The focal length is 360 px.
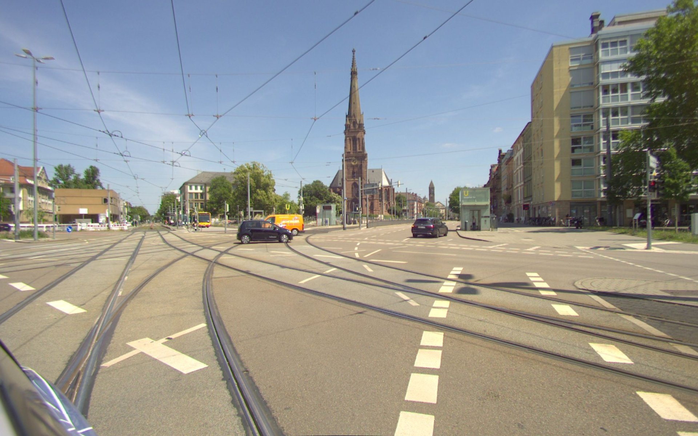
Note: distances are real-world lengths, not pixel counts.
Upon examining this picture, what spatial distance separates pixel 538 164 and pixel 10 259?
59.4 m

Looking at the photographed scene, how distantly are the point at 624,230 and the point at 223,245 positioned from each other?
2708 cm

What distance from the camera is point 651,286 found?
656 centimetres

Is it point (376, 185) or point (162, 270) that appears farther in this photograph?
point (376, 185)

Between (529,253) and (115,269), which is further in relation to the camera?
(529,253)

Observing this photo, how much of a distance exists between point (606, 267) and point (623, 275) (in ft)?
4.33

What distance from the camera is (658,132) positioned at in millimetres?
33612

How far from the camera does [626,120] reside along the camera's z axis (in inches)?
1659

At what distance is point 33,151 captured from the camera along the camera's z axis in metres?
28.5

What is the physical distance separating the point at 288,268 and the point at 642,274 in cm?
872

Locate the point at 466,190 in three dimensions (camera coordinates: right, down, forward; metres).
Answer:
(12.58, -2.62, 37.01)

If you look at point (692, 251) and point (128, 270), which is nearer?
point (128, 270)

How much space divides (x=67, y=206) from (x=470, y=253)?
258 ft

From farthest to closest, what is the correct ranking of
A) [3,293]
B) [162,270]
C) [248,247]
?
[248,247], [162,270], [3,293]

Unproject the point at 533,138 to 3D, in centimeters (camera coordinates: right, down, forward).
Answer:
(3112, -1248, 5930)

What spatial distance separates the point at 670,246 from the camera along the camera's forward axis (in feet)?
54.0

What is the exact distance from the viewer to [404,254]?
13662 millimetres

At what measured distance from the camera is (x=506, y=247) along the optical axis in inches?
655

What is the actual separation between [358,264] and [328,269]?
1192 mm

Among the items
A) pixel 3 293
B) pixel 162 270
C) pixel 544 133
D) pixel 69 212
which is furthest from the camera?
pixel 69 212

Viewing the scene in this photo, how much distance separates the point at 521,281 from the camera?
304 inches

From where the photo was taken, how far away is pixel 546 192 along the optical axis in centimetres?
5017

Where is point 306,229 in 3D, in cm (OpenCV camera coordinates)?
(-340, 115, 3343)
